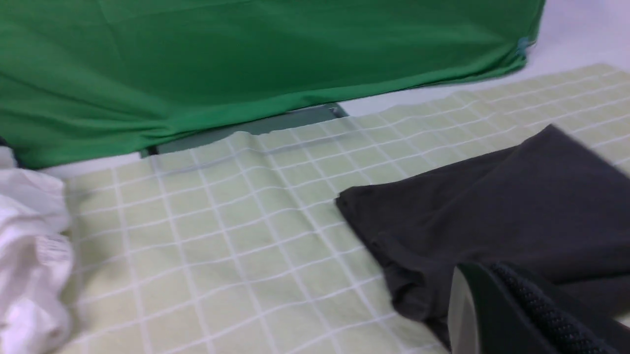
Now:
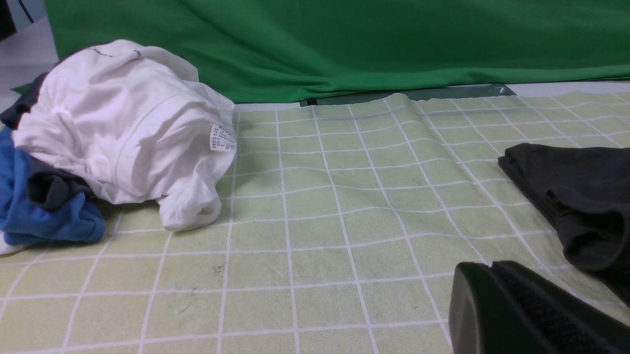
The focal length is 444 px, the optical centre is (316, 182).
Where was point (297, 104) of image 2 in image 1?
[137, 155]
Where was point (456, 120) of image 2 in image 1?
[297, 154]
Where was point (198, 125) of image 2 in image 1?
[21, 242]
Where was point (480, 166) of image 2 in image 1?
[320, 210]
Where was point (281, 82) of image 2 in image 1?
[114, 133]
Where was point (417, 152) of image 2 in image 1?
[263, 203]
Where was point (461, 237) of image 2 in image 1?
[308, 302]
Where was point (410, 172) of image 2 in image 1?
[259, 230]
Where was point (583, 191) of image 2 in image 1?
[402, 236]
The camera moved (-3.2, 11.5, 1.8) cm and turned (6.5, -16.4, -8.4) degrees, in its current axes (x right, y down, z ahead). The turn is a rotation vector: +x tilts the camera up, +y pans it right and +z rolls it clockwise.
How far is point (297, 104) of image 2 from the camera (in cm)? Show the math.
Match in image 1: (137, 155)
Lens distortion: small
Corrected for the turn = (137, 155) rotated by (-6.5, 16.4, 8.4) degrees = (275, 191)
Parallax in y = 191 - 104 = 87 px
Pixels from centre = 191 - 182 = 9 px
Depth = (focal length · move down - pixels from centre · move ahead) / parallax = (444 · 11.5 - 9 · 1.8) / 87 = (5106 - 16.2) / 87 = 5089.8 / 87 = 58.5 cm
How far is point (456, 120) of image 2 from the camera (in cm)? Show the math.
Match in image 1: (297, 154)
Lens distortion: small
Corrected for the turn = (297, 154) rotated by (-6.5, 16.4, 8.4) degrees = (427, 212)
Parallax in y = 212 - 120 = 92 px
Pixels from centre = 212 - 182 = 30 px
Depth = (focal length · move down - pixels from centre · move ahead) / parallax = (444 · 11.5 - 30 · 1.8) / 92 = (5106 - 54) / 92 = 5052 / 92 = 54.9 cm
